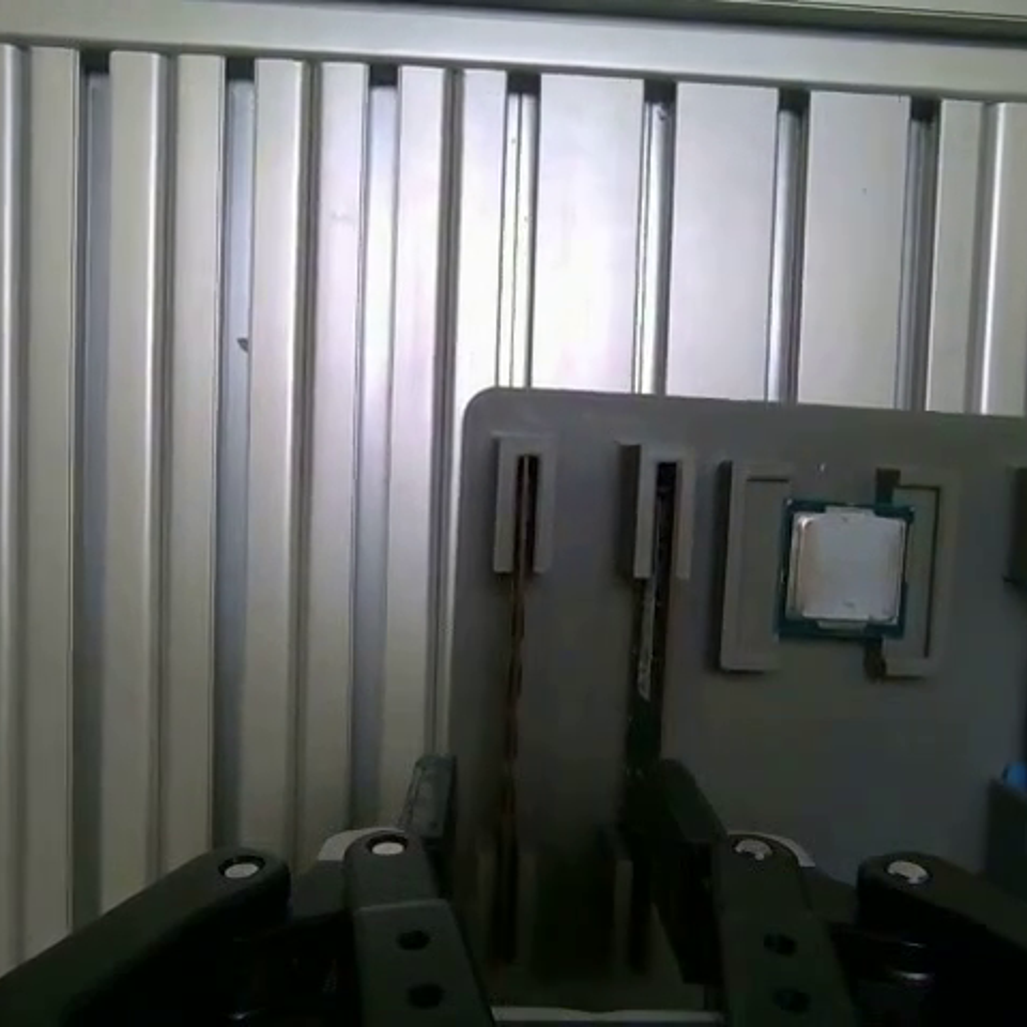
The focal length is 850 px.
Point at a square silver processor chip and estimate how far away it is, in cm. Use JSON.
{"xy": [844, 546], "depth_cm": 22.8}
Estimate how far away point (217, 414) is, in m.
0.239
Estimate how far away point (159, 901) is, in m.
0.093
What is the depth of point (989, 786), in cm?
24.6
